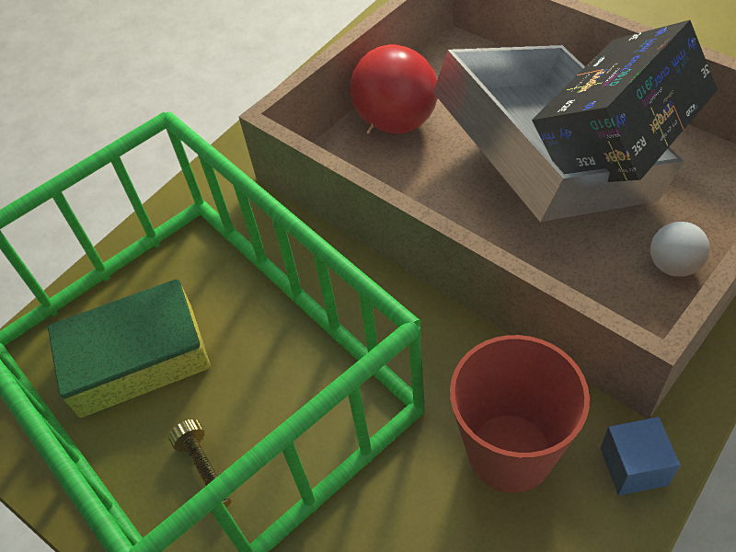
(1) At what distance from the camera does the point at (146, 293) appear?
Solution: About 602 mm
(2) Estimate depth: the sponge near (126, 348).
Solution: About 572 mm
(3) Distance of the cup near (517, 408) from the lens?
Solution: About 542 mm
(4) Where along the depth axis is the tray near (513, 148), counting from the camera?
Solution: About 601 mm
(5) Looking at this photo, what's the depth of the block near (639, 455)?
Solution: About 492 mm
